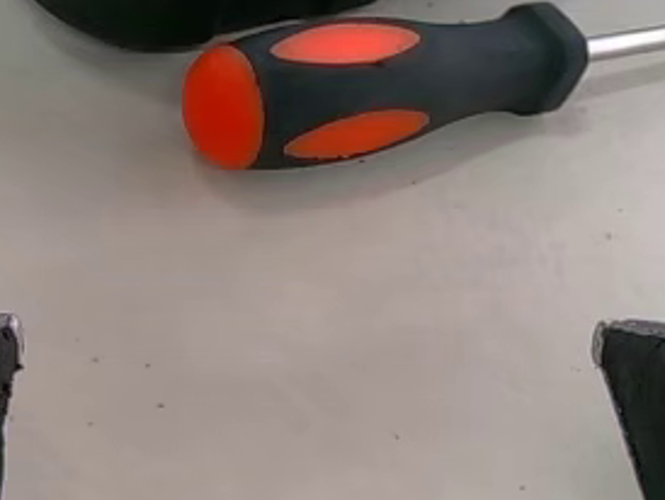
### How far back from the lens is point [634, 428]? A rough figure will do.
Close to 10 cm.

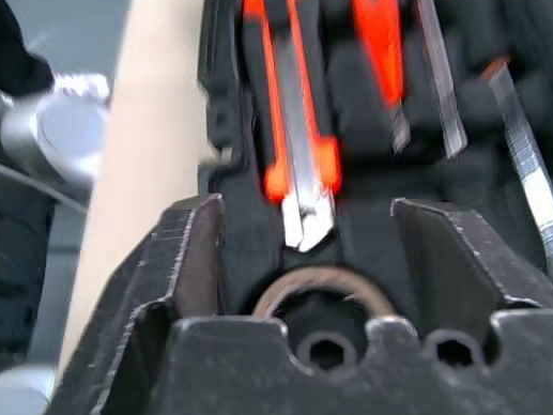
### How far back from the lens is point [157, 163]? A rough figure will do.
Close to 21 cm.

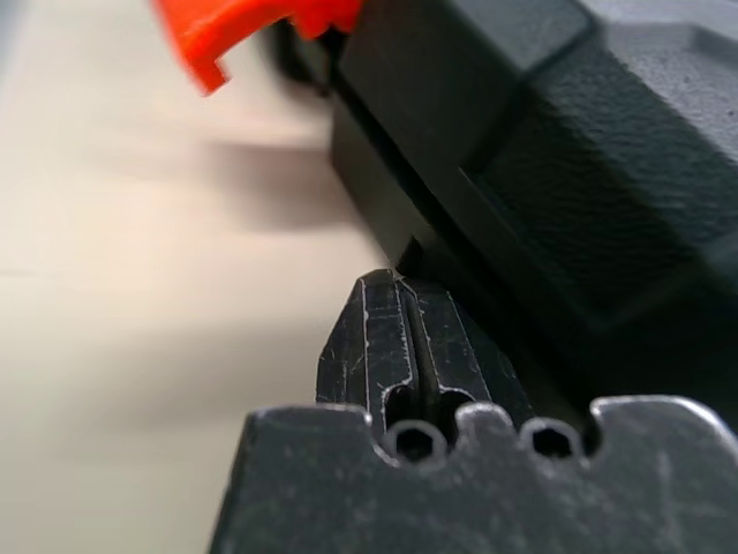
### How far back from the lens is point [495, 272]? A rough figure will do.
Close to 7 cm.

